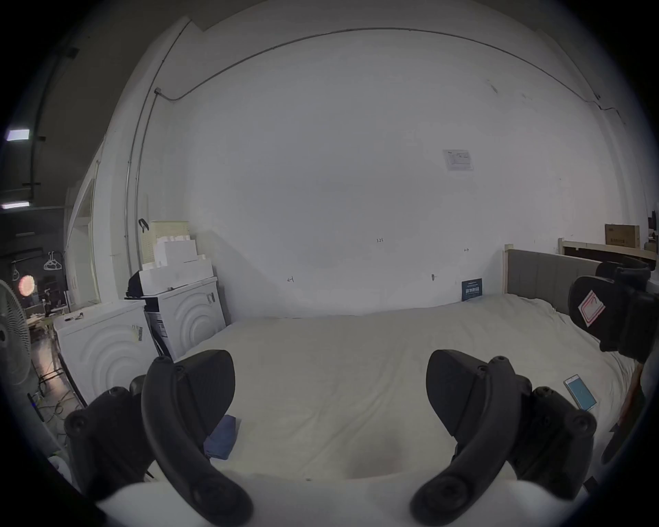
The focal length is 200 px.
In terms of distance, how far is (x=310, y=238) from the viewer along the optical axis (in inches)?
51.64

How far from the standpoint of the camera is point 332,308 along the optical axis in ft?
4.38

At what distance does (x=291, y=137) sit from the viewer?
1249mm

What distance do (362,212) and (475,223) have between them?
808 millimetres

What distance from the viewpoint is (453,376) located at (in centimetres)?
6.7

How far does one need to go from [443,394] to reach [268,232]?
4.643 feet

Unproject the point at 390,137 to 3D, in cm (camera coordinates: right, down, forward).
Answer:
(42.2, -87.7, 112.5)

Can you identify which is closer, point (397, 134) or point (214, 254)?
point (397, 134)

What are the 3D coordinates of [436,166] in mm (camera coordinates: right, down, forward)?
(730, -667, 1098)

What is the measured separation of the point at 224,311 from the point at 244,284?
1.188ft

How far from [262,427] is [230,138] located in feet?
6.37

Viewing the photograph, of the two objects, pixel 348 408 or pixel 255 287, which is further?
pixel 255 287

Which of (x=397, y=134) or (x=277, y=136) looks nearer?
(x=397, y=134)

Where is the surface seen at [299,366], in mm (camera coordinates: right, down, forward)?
(-121, 414, 714)

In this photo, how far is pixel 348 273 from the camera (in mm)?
1290

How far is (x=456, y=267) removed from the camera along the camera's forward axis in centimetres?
115.6

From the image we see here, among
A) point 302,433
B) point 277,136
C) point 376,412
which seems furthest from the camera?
point 277,136

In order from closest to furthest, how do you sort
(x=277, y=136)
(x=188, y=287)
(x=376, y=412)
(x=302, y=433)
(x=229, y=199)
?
(x=302, y=433)
(x=376, y=412)
(x=188, y=287)
(x=277, y=136)
(x=229, y=199)

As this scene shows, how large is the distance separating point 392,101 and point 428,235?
1051 millimetres

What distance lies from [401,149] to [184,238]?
5.366 feet

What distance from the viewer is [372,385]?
1.805ft

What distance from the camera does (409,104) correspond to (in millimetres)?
1051

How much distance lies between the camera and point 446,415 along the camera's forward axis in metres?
0.06
